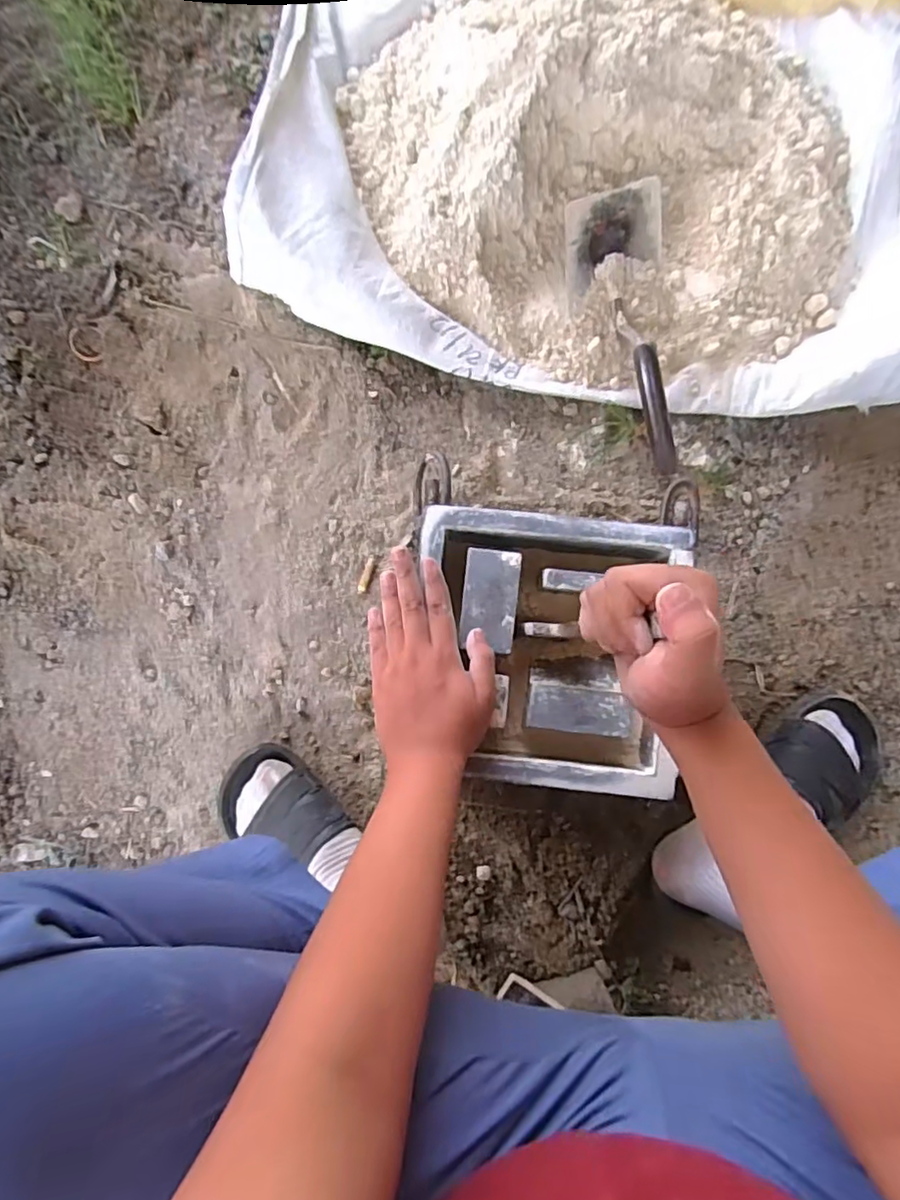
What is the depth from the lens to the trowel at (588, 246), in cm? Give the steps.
Opposite edges: (643, 177), (662, 479)
Real size across the view ~ 31.9 cm
Apparent size = sqrt((662 - 643)**2 + (479 - 177)**2) = 303 px
Focal length ~ 610 px
Distance from the camera = focal length * real size / apparent size = 610 * 31.9 / 303 = 64.2 cm
